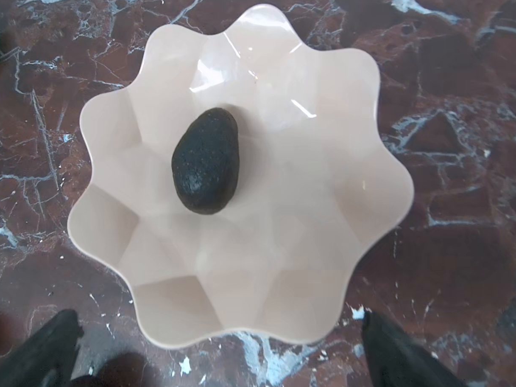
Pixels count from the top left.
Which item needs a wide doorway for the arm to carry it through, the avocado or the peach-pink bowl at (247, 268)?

the peach-pink bowl

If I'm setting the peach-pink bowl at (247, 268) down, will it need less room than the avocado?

no

